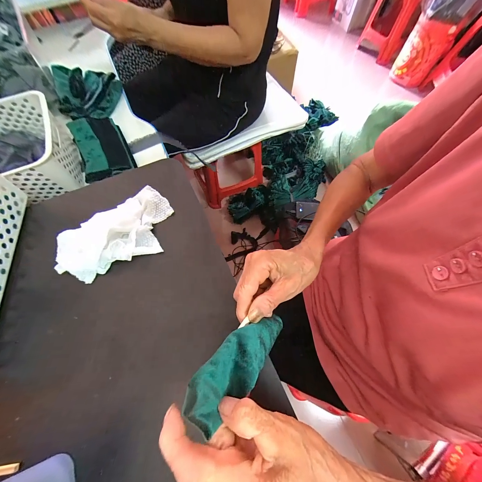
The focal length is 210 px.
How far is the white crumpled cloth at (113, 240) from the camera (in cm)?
29.0
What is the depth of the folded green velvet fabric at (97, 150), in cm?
47.1
